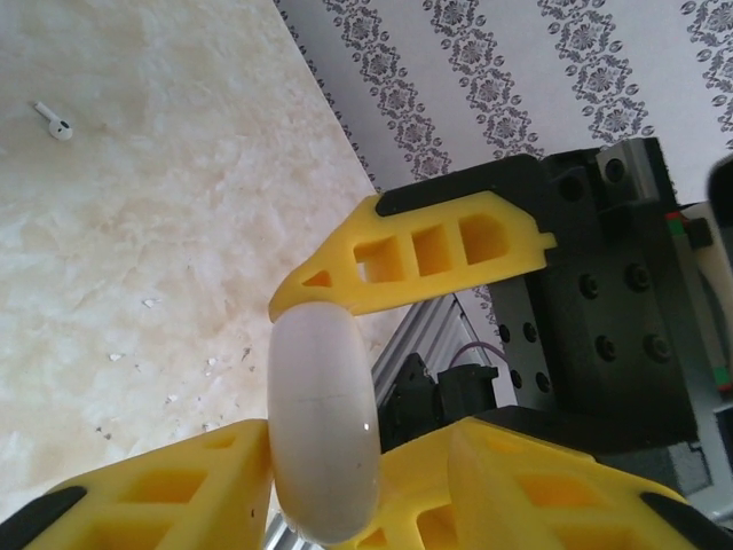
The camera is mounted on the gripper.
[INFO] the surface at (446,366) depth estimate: 73 cm
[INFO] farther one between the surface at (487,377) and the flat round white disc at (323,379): the surface at (487,377)
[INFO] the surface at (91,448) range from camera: 30 cm
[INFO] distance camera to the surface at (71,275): 32 cm
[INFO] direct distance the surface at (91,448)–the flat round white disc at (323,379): 29 cm
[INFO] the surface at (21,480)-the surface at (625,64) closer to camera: the surface at (21,480)
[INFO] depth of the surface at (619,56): 58 cm
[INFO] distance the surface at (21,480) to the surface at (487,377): 41 cm
